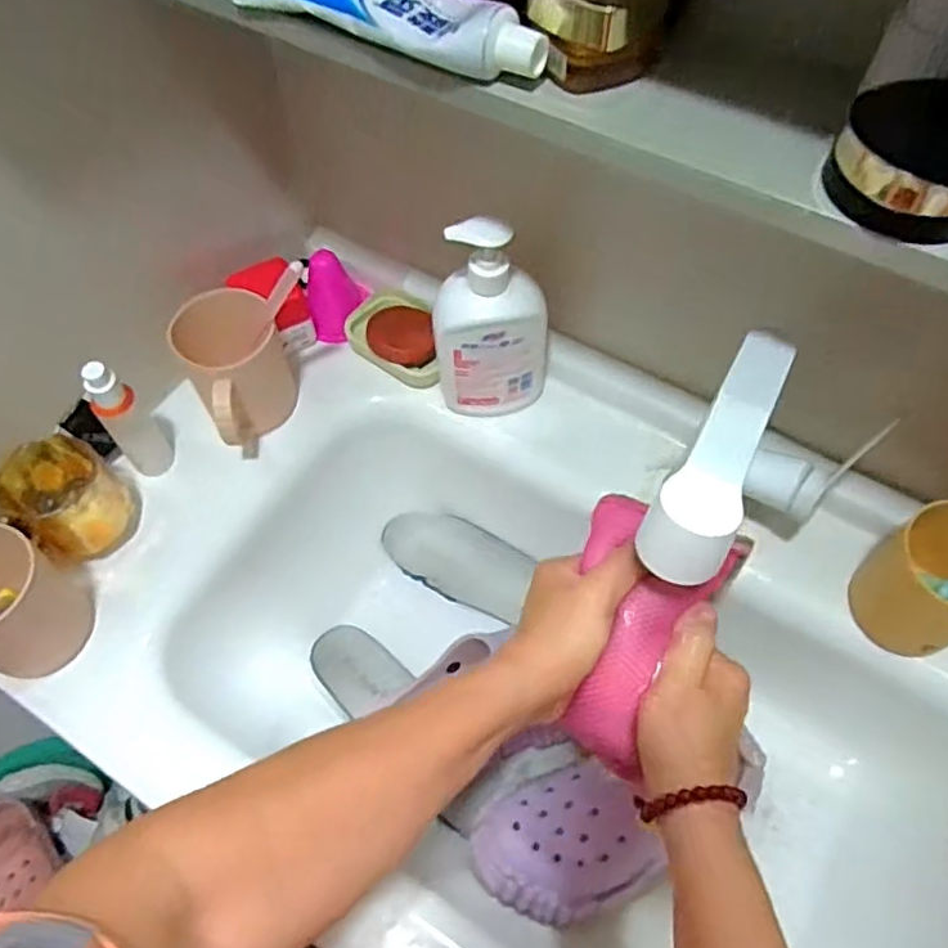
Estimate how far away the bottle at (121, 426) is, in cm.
62.7
